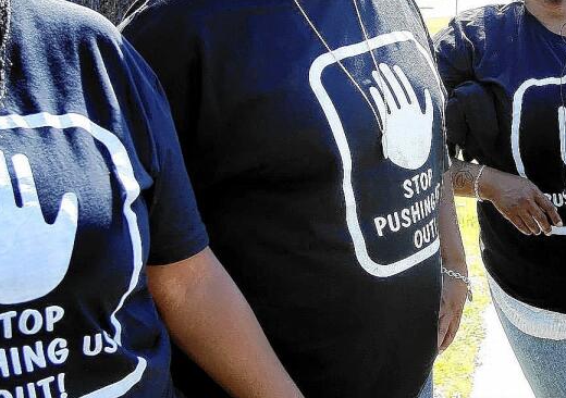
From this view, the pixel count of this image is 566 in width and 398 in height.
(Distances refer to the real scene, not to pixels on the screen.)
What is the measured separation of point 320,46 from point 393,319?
570 millimetres

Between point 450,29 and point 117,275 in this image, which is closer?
point 117,275

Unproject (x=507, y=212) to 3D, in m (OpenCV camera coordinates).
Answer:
(0.61, 0.04, 2.61)

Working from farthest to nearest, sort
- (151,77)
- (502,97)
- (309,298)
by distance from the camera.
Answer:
1. (502,97)
2. (309,298)
3. (151,77)

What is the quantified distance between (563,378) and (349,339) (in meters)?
1.06

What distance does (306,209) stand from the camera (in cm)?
184

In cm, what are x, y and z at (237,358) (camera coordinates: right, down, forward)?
(-8, 28, 172)

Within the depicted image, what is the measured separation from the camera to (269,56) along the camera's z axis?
183cm

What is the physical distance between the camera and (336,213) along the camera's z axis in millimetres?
1857

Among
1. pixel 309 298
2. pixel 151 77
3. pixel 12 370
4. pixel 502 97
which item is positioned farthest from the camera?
pixel 502 97

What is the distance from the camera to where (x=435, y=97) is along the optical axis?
2.11 metres

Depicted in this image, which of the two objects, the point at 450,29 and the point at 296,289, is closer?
the point at 296,289

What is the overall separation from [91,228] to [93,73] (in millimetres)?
257

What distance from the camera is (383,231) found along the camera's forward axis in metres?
1.92

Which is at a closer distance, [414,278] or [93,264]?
[93,264]

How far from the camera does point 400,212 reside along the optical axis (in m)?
1.96

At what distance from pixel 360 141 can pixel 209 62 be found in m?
0.33

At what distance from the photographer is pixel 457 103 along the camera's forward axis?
2778 mm

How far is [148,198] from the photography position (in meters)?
1.53

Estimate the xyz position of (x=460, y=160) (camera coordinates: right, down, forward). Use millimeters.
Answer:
(530, -115, 2856)

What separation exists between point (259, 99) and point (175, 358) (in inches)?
21.4

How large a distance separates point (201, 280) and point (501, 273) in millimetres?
1408

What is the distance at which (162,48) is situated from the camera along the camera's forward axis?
181 cm
